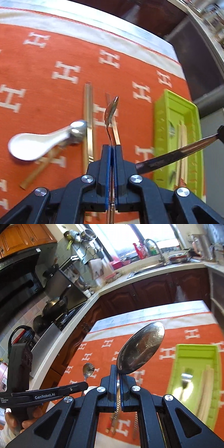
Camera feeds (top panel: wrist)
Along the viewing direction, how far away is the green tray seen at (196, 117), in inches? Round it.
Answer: Estimated at 14 in.
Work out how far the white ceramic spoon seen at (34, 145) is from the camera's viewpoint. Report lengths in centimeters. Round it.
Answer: It's roughly 19 cm from the lens.
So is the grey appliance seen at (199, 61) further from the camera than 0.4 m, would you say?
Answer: Yes
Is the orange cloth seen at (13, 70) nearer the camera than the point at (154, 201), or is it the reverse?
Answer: Should be the point at (154, 201).
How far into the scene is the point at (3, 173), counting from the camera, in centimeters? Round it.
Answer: Looks like 16 cm.
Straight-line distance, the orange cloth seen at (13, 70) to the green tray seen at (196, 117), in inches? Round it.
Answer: About 17 in, straight-line.
